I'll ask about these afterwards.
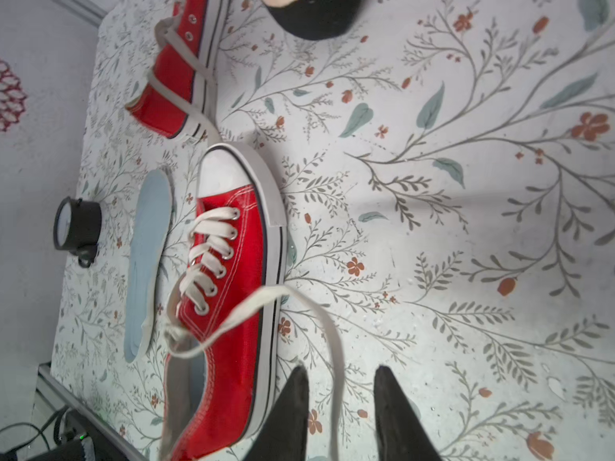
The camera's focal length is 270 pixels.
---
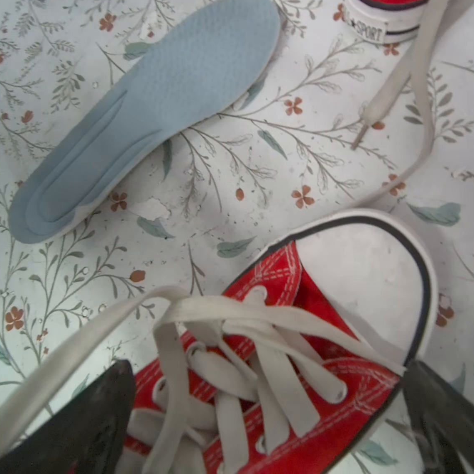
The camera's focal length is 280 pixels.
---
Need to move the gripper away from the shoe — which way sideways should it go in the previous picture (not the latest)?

right

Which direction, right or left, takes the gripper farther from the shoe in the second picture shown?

left

